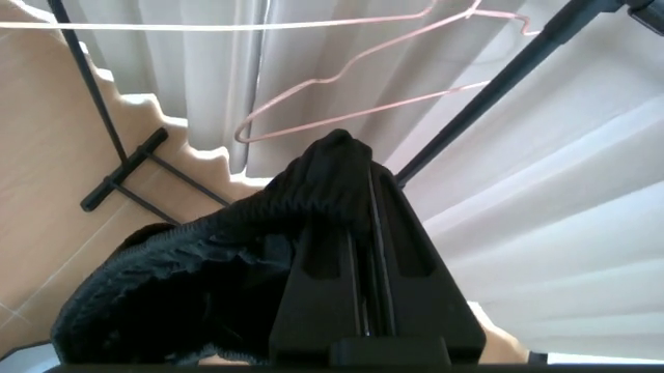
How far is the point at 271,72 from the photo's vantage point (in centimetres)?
82.5

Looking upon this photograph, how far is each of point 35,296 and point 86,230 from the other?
223 mm

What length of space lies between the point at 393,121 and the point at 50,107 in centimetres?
127.1

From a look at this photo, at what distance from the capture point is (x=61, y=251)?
102.4cm

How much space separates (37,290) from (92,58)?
2.787 ft

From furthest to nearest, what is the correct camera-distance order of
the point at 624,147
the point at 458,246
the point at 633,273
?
the point at 458,246, the point at 633,273, the point at 624,147

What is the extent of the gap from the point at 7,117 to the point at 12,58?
0.916 feet

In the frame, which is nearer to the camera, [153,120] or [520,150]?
[520,150]

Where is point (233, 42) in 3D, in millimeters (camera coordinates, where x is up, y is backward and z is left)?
(376, -869, 255)

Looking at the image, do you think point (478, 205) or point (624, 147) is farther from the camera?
point (478, 205)

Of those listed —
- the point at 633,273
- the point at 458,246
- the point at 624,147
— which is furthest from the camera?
the point at 458,246

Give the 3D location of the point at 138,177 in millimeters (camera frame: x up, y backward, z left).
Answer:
(33, -1219, 710)

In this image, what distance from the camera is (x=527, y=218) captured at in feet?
2.708

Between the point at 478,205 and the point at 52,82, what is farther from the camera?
the point at 52,82

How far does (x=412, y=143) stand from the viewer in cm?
80.2

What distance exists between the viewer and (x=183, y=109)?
1263 millimetres

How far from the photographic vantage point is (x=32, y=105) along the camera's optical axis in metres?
1.200

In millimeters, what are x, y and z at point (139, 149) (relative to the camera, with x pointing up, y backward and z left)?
(138, -1240, 718)

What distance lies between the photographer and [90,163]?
3.854ft

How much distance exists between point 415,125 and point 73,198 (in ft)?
3.691

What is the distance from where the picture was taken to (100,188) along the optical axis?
1129mm

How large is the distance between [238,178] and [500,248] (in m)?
0.961

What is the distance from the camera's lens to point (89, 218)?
1093mm
